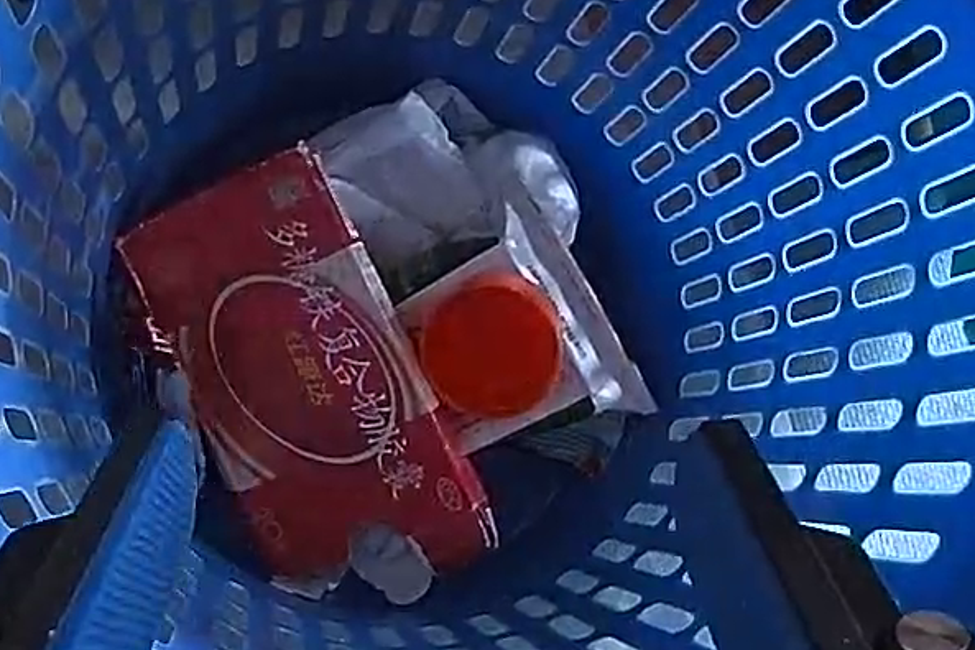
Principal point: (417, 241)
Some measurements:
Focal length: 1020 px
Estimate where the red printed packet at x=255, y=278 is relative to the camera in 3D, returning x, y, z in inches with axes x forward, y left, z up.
(12.8, 2.2, -1.3)
